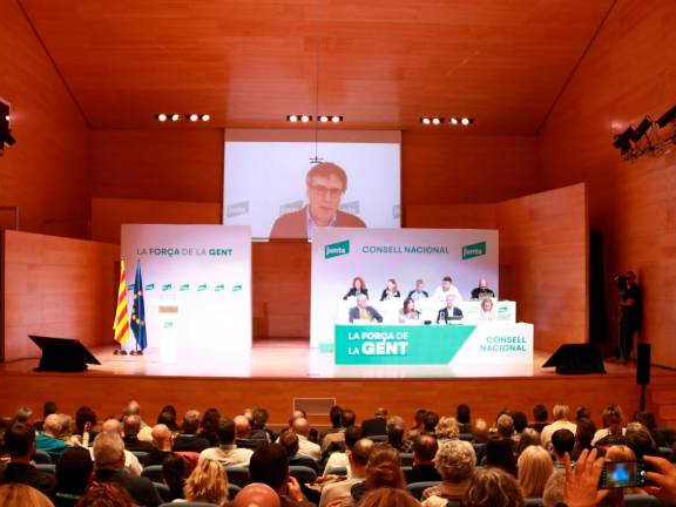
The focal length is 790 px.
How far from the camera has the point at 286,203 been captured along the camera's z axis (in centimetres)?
1530

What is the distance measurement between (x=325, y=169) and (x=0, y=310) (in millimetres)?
6845

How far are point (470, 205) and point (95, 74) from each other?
24.1ft

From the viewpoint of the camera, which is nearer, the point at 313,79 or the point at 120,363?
the point at 120,363

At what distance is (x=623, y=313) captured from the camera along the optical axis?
1125cm

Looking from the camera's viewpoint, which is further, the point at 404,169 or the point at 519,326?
the point at 404,169

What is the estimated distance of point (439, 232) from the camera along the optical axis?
44.1ft

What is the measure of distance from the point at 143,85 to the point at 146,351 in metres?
4.96

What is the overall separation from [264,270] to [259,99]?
11.2 feet

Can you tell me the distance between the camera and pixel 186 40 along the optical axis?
13053mm

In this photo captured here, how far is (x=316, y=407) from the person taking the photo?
9169 millimetres

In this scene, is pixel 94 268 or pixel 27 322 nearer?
pixel 27 322

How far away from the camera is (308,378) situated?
9.23 m

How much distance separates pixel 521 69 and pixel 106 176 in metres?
8.38

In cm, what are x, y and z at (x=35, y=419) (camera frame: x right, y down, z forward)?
(-364, 200, 944)

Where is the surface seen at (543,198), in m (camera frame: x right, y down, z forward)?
(3.39, -0.90, 13.02)

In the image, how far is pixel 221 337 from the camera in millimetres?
13022

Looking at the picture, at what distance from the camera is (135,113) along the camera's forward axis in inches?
600

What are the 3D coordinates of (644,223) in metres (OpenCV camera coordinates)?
(4.39, -0.43, 11.33)

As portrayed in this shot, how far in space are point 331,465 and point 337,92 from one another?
34.5 ft

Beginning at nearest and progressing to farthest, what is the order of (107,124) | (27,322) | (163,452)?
(163,452), (27,322), (107,124)

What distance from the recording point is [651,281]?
1115cm

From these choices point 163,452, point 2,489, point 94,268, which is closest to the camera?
point 2,489
